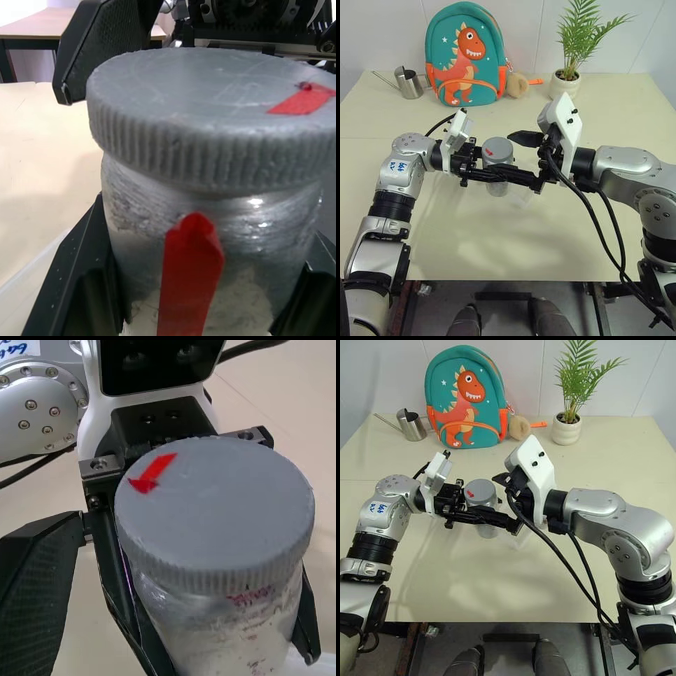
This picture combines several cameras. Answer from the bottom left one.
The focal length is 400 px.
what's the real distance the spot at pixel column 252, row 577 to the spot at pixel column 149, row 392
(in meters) 0.091
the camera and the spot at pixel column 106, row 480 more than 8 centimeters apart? yes
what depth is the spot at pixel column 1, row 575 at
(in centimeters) 7.0
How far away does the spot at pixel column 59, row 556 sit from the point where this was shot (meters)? 0.089
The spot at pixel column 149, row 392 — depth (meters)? 0.145
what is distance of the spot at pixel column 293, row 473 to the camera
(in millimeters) 92
